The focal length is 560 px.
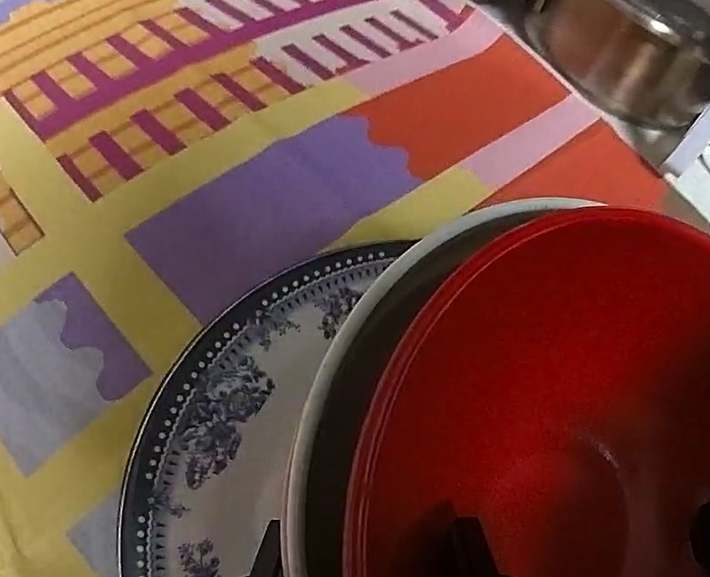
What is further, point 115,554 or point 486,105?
point 486,105

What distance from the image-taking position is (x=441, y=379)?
0.343 feet

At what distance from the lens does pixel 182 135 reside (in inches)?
10.14

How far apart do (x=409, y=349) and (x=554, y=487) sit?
70 millimetres

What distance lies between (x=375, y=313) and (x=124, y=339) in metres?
0.13

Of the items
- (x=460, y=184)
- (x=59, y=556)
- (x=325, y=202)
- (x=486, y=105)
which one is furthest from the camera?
(x=486, y=105)

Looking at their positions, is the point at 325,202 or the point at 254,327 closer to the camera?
the point at 254,327

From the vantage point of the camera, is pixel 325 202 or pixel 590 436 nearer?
pixel 590 436

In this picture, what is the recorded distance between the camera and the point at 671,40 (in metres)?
0.28

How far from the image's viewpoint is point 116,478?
6.70 inches

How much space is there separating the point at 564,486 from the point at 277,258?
14.6cm

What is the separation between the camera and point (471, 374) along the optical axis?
0.362 feet

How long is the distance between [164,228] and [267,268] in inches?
1.93

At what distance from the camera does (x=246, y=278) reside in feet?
0.73

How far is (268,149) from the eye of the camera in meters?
0.26

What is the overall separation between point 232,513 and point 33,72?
0.898 feet

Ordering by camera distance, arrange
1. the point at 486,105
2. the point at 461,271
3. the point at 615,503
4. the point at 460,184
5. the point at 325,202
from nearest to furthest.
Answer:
1. the point at 461,271
2. the point at 615,503
3. the point at 325,202
4. the point at 460,184
5. the point at 486,105

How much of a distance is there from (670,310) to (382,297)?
0.220ft

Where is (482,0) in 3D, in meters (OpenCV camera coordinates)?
(0.094, -0.227, 0.383)

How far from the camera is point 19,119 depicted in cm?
24.9

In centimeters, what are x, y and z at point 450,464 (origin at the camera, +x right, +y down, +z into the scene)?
(2.1, 3.7, 11.4)

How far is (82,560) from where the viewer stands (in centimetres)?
15.3

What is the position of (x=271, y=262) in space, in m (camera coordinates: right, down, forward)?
(-0.034, -0.011, 0.227)
